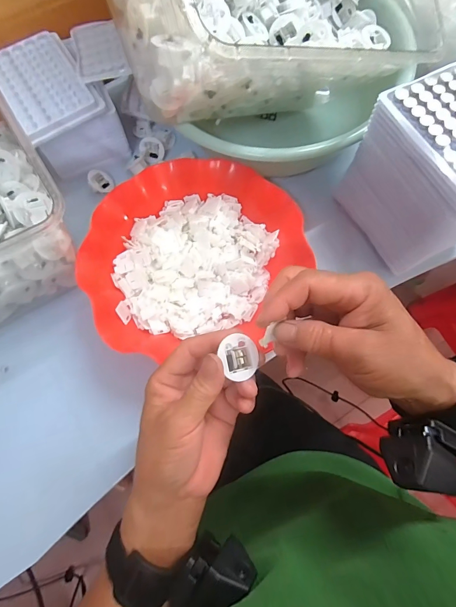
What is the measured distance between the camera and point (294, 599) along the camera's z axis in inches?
8.64

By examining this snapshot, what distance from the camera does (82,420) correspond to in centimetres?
34.6

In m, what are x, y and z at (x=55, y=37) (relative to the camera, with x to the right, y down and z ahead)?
(-0.202, -0.312, 0.381)

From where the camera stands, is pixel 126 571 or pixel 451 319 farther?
pixel 451 319

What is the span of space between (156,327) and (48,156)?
25.8 centimetres

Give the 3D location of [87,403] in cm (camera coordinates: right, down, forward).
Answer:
(-14.5, 10.3, 35.2)

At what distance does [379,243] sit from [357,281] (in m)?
0.199

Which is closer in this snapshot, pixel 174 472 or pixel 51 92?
pixel 174 472

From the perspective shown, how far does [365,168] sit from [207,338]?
9.80 inches

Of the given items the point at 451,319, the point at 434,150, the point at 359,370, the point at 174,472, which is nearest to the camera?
the point at 359,370

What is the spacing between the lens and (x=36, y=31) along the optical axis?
15.46 inches

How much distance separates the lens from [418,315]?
102.0 centimetres

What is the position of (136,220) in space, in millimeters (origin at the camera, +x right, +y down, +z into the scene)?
(-103, -94, 375)

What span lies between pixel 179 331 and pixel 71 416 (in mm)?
141

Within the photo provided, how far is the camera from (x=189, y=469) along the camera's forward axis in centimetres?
23.3

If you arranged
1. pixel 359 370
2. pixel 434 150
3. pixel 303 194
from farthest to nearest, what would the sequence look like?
pixel 303 194 > pixel 434 150 > pixel 359 370

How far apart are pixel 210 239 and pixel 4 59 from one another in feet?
1.026

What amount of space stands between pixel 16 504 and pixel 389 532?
0.333 m

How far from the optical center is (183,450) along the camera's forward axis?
228 millimetres

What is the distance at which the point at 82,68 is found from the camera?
369 millimetres

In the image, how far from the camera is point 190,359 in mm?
253

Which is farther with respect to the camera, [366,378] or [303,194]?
[303,194]

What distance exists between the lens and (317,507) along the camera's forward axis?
0.302m
